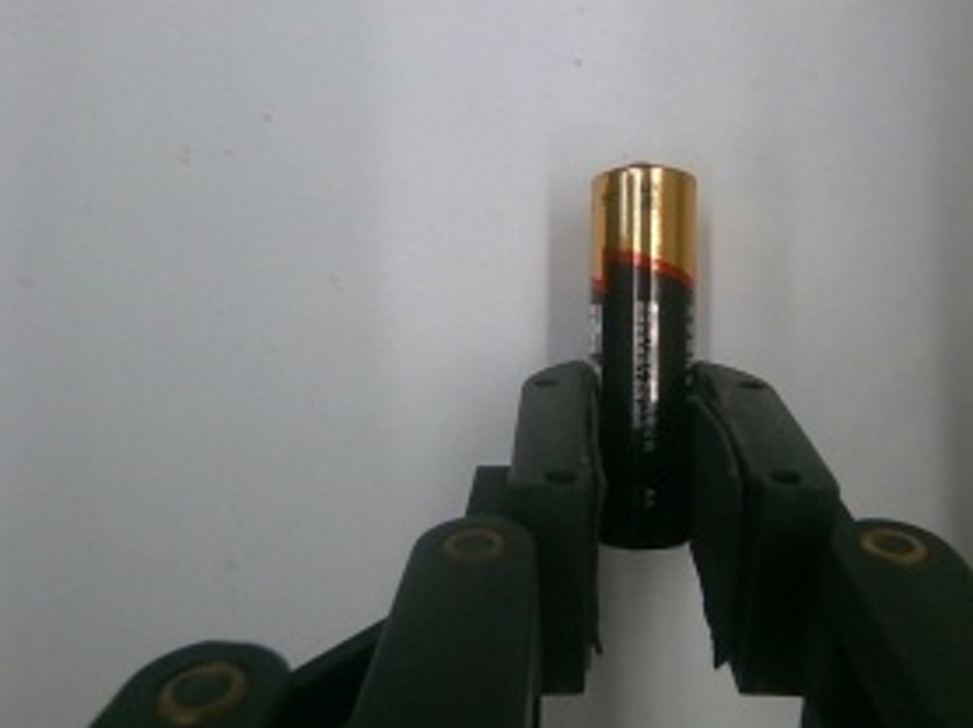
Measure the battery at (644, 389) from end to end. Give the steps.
Real size ≈ 4.4 cm
Opposite edges: (644, 166), (644, 547)
Size in pixels = 547 - 166 = 381 px
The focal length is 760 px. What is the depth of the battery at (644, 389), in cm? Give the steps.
Distance from the camera = focal length · real size / size in pixels = 760 · 4.4 / 381 = 8.8 cm
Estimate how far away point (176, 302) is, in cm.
11.4
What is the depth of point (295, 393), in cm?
11.5
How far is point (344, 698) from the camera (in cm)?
6.8
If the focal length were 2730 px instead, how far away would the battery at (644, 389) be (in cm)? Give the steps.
Distance from the camera = focal length · real size / size in pixels = 2730 · 4.4 / 381 = 31.5 cm
